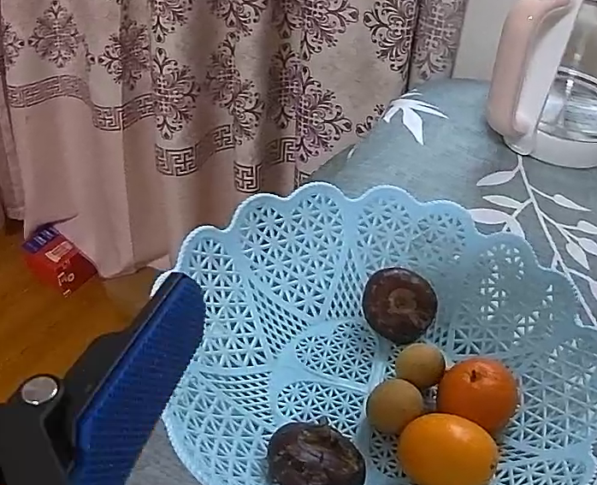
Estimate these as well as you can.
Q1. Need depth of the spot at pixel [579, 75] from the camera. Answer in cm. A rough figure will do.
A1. 44cm

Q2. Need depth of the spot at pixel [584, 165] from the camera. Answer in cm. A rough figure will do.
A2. 43cm

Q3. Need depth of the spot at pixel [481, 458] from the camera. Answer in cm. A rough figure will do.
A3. 20cm

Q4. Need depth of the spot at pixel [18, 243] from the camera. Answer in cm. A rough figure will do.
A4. 137cm

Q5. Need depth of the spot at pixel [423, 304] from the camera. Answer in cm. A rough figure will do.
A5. 28cm

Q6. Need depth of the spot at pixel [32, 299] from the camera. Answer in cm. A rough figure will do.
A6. 124cm

